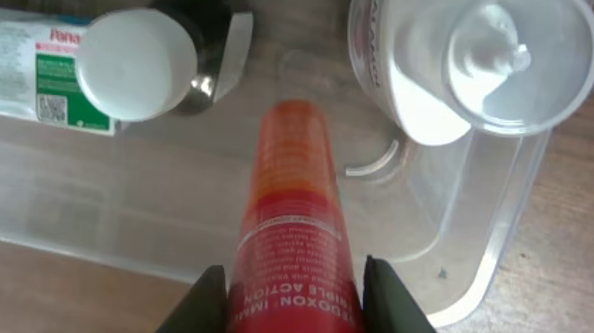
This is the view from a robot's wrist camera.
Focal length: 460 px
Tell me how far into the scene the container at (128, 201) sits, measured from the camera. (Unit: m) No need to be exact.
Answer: Looks like 0.26 m.
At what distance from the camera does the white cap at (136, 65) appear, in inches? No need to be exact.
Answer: The camera is 5 in from the white cap at (136, 65).
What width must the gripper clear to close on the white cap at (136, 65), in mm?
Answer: My estimate is 33 mm.
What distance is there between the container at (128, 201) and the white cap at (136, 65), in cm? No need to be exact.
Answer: Somewhere around 16 cm.
